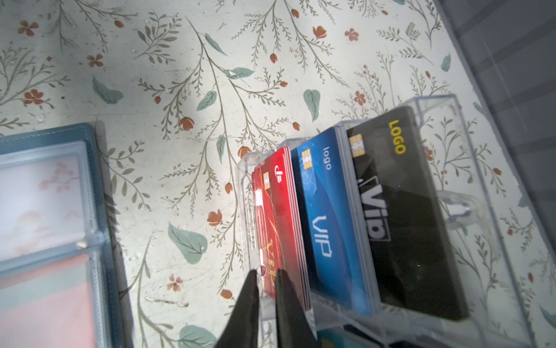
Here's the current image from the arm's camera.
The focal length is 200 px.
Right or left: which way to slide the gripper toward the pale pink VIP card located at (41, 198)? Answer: left
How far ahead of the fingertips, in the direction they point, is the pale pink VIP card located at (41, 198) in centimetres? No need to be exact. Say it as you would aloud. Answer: five centimetres
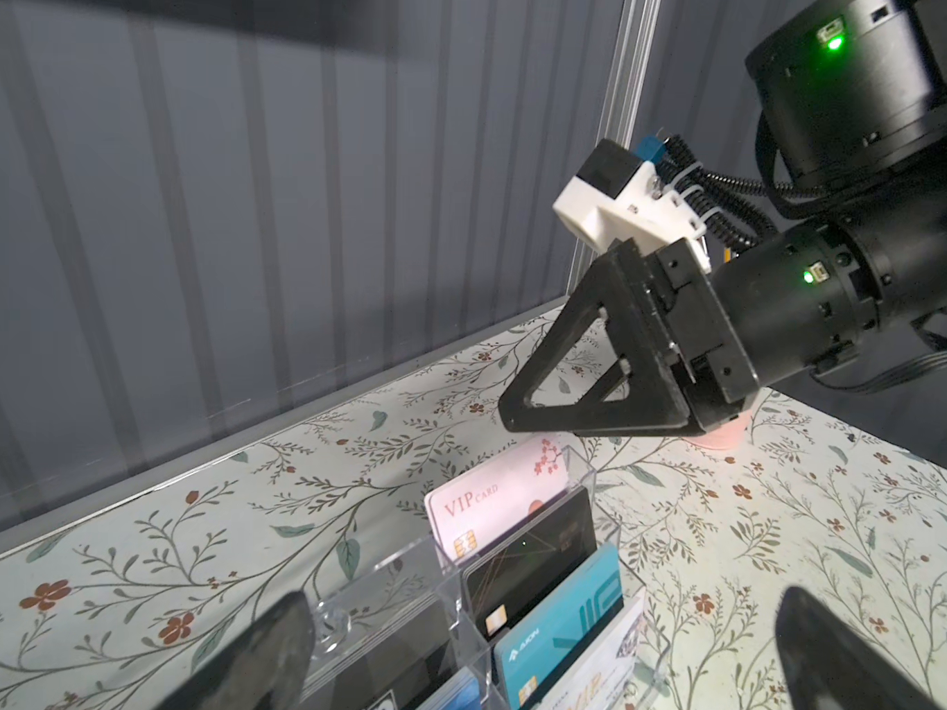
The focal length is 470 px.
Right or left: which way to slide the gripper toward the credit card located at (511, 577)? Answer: left
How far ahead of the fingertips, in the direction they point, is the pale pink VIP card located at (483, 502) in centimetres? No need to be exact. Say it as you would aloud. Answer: eleven centimetres
